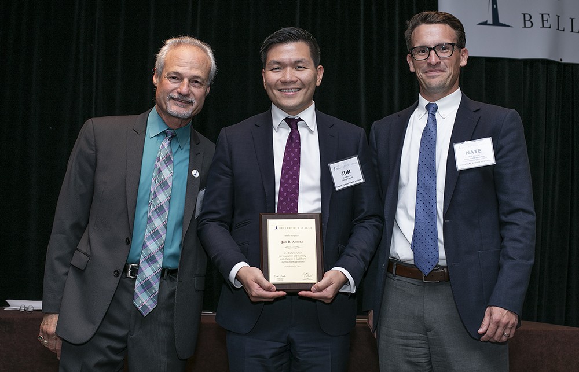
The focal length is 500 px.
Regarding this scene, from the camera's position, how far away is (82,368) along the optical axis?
6.82 ft

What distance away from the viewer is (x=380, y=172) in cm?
233

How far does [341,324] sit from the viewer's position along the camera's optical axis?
2037mm

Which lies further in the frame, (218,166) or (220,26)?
(220,26)

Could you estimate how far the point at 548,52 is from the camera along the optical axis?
4.10 meters

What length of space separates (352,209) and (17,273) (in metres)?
3.06

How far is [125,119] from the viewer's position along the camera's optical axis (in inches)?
91.0

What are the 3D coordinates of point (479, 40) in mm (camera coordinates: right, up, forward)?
(1525, 1170, 3992)

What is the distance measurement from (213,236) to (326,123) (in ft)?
2.32

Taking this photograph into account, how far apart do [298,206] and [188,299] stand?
0.65 meters

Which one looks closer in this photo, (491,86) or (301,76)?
(301,76)

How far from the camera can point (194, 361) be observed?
3.43 metres

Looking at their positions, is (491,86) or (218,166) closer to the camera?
(218,166)

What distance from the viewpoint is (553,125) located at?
4.32 metres

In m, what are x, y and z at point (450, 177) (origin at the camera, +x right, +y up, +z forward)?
(0.66, 0.03, 2.04)

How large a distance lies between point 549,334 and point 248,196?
2360 millimetres

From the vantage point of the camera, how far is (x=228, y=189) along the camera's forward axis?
6.98ft

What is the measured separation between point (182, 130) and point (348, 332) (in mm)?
1184

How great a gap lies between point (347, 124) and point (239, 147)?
0.51m

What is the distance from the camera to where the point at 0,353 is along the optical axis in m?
3.31

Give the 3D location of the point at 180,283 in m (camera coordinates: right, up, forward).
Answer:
(-0.47, -0.42, 2.15)
